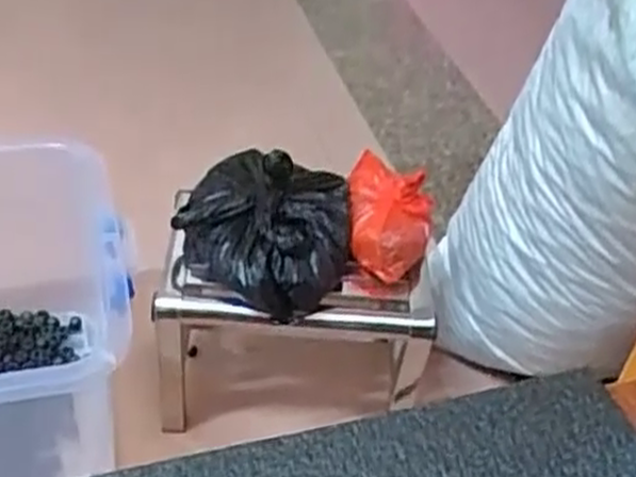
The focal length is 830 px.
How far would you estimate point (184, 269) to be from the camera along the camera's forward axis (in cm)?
88.6

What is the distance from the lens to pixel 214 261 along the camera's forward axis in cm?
84.4

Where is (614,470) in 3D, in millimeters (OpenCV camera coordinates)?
(124, 97, 345)

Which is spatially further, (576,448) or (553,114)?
(553,114)

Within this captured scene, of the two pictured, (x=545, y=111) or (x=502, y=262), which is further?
(x=502, y=262)

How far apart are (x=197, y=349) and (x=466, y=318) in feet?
1.142

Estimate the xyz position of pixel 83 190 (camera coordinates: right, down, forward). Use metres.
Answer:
(-0.320, -0.066, 1.129)

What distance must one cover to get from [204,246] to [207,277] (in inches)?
1.28

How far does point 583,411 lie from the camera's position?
36.7 cm

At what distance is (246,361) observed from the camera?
3.484ft

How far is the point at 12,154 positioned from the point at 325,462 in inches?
32.79

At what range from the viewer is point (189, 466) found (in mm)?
328

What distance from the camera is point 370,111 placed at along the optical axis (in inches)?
61.41

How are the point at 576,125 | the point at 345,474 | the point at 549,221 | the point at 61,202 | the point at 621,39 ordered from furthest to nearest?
the point at 61,202 → the point at 549,221 → the point at 576,125 → the point at 621,39 → the point at 345,474

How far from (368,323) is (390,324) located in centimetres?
2.3

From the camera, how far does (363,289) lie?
88.7cm

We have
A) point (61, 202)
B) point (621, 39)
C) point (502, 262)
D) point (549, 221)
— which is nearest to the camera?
point (621, 39)

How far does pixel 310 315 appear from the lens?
0.841 meters

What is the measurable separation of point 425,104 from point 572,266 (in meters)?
0.716

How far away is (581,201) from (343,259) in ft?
0.818

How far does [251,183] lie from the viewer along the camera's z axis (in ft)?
2.925

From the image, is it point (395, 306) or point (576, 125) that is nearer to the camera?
point (576, 125)

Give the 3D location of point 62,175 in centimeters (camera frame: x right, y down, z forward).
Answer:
(-34.0, -8.4, 109.7)
